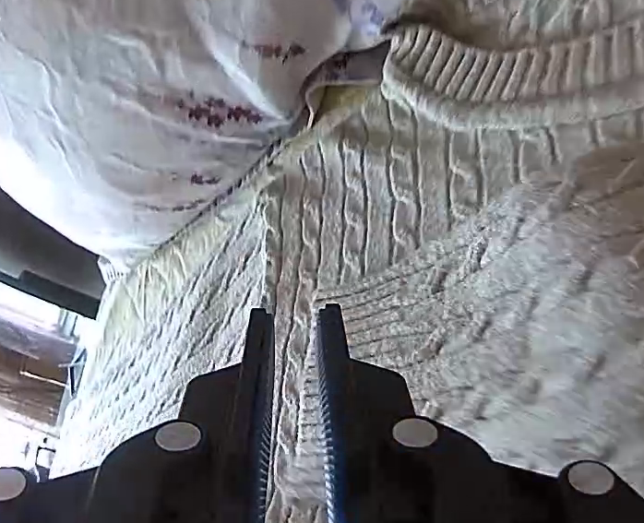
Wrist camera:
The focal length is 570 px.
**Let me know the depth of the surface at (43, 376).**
Maybe 102.5 in.

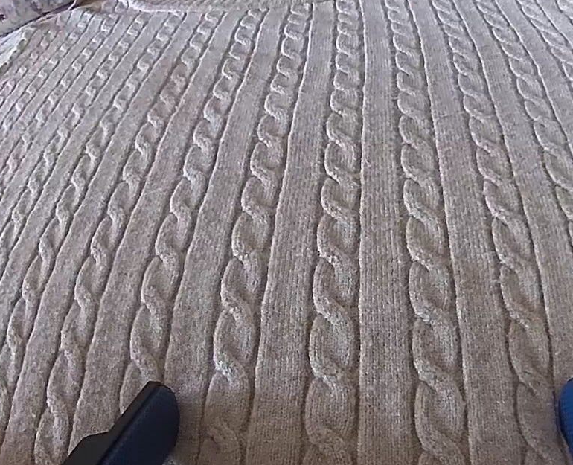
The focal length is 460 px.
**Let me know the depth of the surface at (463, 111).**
Maybe 6.6 in.

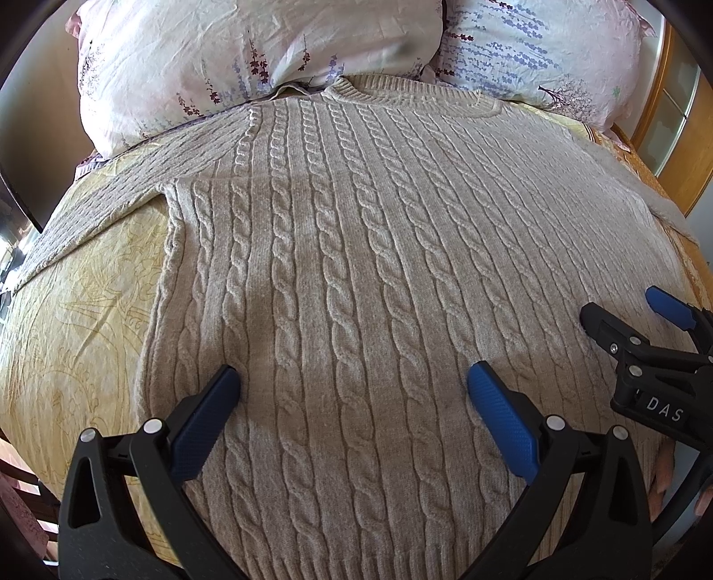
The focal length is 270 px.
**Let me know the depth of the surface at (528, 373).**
Maybe 4.0 in.

